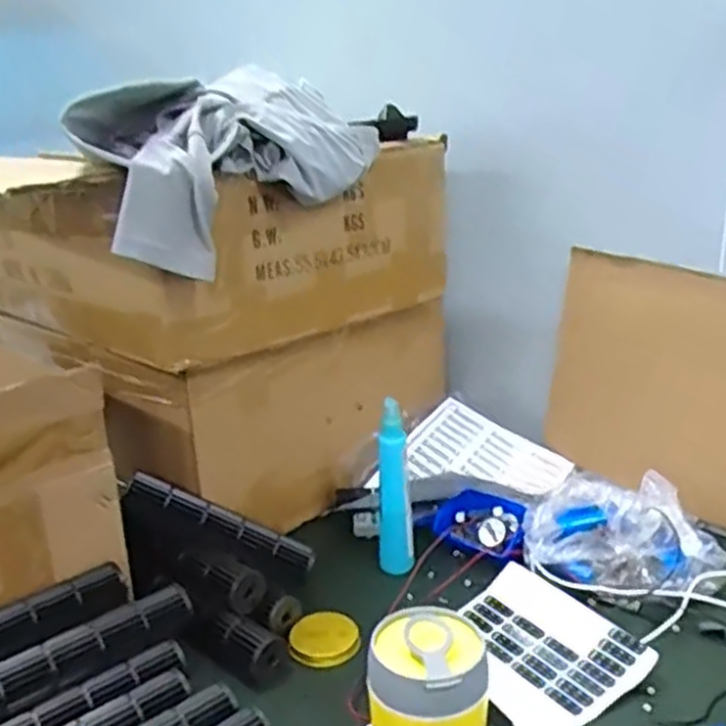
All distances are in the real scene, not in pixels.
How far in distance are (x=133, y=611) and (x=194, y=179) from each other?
0.42m

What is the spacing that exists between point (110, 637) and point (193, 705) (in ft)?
0.37

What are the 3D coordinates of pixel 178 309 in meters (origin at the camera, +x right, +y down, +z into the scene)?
(-0.198, -0.057, 0.840)

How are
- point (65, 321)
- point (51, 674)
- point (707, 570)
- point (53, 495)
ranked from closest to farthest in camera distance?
point (51, 674), point (53, 495), point (707, 570), point (65, 321)

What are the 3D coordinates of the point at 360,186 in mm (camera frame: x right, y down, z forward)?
(-3, -216, 959)

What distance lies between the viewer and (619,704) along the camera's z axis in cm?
69.9

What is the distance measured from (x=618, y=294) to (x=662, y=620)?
461 millimetres

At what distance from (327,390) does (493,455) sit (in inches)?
10.70

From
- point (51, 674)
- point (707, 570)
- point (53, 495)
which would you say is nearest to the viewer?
point (51, 674)

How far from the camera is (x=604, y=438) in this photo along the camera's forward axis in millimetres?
1147

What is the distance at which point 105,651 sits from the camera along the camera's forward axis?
72.0cm

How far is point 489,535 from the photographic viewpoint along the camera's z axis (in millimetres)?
917

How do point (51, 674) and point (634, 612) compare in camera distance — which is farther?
point (634, 612)

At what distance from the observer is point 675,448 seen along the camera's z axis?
1.10 m

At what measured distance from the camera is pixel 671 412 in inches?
43.48

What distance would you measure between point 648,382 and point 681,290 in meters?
0.14

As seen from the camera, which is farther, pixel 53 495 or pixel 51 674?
pixel 53 495

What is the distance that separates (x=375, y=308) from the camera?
1.03 meters

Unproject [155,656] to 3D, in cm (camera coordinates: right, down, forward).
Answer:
(-19.8, 27.8, 73.8)

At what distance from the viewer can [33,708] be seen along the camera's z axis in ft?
2.22

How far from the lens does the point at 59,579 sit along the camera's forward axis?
811 millimetres

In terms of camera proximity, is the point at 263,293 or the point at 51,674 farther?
the point at 263,293

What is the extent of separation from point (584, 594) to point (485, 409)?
1.509 ft
